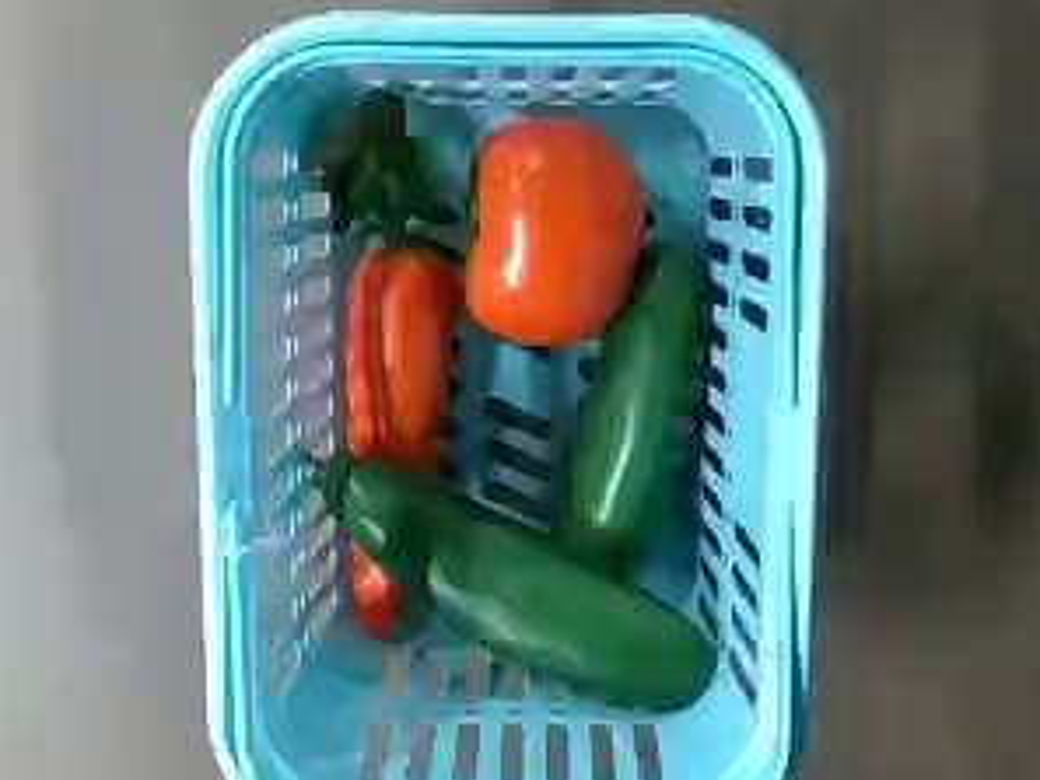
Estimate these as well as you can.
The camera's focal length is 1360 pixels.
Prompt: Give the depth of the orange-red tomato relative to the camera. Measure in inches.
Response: 19.7 inches

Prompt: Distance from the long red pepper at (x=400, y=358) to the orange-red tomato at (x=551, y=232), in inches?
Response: 3.4 inches

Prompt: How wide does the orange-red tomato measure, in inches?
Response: 2.6 inches

